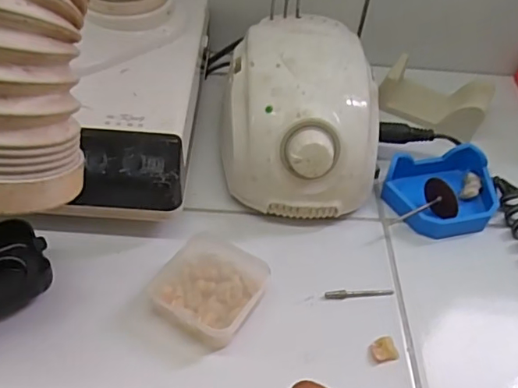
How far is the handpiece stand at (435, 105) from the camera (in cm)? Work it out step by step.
Opposite edges: (382, 80), (485, 117)
Physical size ≈ 9.2 cm
Size in pixels = √((485 − 382)² + (117 − 80)²) = 109 px
Focal length ≈ 520 px
Distance from the camera = focal length × physical size ÷ size in pixels = 520 × 9.2 ÷ 109 = 43.9 cm
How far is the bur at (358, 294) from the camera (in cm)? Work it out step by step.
Opposite edges: (323, 295), (391, 294)
Physical size ≈ 4.2 cm
Size in pixels = √((391 − 323)² + (295 − 294)²) = 68 px
Distance from the camera = focal length × physical size ÷ size in pixels = 520 × 4.2 ÷ 68 = 32.1 cm
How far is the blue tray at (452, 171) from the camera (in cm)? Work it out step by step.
Opposite edges: (380, 193), (497, 192)
Physical size ≈ 8.3 cm
Size in pixels = √((497 − 380)² + (193 − 192)²) = 117 px
Distance from the camera = focal length × physical size ÷ size in pixels = 520 × 8.3 ÷ 117 = 36.9 cm
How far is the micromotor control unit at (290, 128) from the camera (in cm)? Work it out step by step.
Opposite edges: (303, 14), (302, 217)
Physical size ≈ 14.5 cm
Size in pixels = √((303 − 302)² + (217 − 14)²) = 203 px
Distance from the camera = focal length × physical size ÷ size in pixels = 520 × 14.5 ÷ 203 = 37.1 cm
